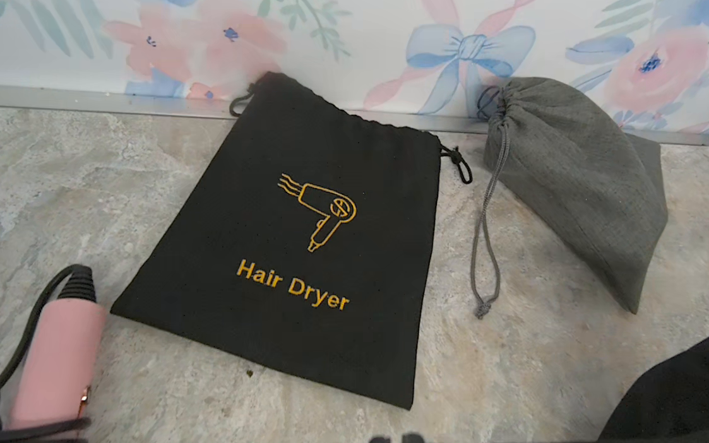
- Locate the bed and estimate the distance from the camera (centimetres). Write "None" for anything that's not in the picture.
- None
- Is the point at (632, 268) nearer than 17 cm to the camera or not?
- No.
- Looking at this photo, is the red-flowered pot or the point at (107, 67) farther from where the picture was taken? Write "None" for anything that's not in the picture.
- None
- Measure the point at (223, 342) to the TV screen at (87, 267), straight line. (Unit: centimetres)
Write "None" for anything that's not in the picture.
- None
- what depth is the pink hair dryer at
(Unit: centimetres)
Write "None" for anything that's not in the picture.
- I'd estimate 25.7 cm.
